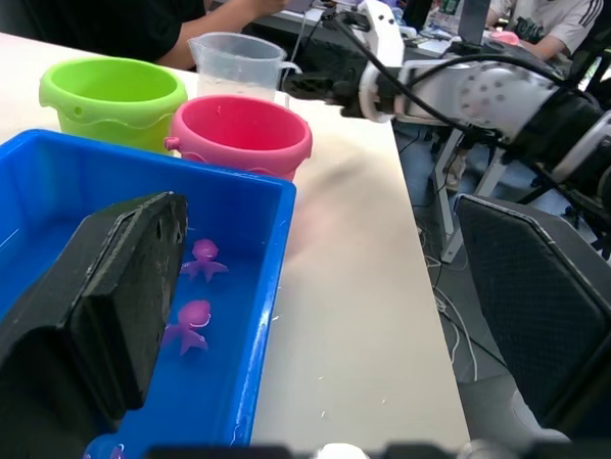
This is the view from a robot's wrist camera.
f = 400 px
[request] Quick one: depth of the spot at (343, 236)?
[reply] 38.5 centimeters
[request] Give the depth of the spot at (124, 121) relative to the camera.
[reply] 30.8 centimeters
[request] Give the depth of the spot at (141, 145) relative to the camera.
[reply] 32.5 centimeters
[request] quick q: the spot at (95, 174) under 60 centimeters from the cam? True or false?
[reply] true
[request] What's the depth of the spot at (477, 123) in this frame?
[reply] 36.2 centimeters
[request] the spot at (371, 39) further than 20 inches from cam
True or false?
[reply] false
